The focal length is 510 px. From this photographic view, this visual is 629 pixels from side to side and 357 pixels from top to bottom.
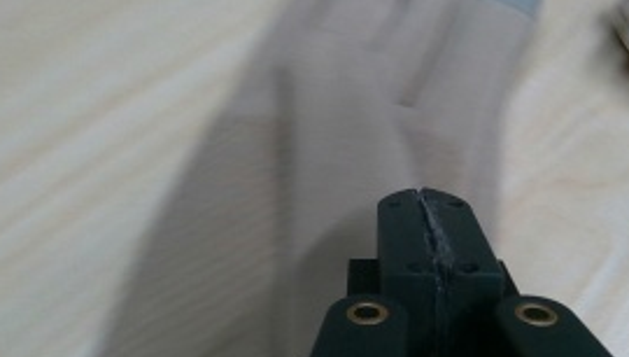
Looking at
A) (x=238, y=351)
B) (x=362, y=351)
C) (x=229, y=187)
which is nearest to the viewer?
(x=362, y=351)

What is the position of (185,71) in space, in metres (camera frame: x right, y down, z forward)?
(-0.041, -0.034, 0.170)

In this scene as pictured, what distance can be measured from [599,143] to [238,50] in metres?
0.123

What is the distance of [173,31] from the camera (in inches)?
7.02

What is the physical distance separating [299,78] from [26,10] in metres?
0.097

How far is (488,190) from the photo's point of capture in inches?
5.79

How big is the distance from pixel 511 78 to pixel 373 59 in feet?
0.157

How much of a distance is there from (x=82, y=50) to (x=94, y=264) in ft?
0.249

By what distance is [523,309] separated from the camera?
7.0 centimetres

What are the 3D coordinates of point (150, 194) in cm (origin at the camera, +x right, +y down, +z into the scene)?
(-4.6, 0.5, 14.8)

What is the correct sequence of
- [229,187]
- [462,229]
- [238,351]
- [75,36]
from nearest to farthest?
[462,229] < [238,351] < [229,187] < [75,36]

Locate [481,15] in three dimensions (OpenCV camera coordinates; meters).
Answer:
(0.062, -0.060, 0.182)

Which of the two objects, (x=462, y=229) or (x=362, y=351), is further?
(x=462, y=229)

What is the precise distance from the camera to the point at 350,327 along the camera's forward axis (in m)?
0.069

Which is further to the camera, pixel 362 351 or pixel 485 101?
pixel 485 101

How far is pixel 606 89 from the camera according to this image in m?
0.166

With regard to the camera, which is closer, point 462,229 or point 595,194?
point 462,229

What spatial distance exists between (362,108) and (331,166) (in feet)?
0.085

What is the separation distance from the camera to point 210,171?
15.2 centimetres

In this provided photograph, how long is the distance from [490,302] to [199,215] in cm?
9.1

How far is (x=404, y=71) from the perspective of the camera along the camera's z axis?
168 mm

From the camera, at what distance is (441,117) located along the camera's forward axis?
0.159 metres

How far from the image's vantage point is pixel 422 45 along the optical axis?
0.572 feet
